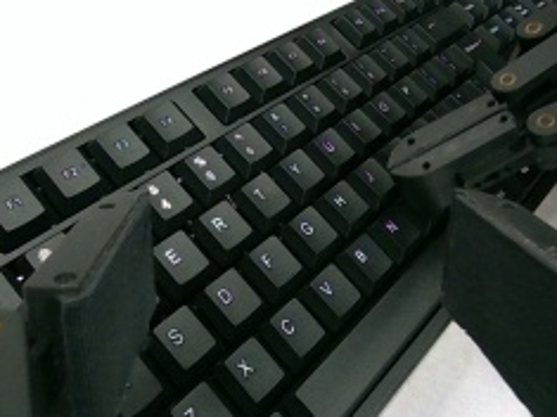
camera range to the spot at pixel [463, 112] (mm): 179
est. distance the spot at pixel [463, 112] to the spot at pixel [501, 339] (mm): 110
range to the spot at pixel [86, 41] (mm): 210
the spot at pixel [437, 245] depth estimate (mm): 191
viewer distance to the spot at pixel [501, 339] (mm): 87
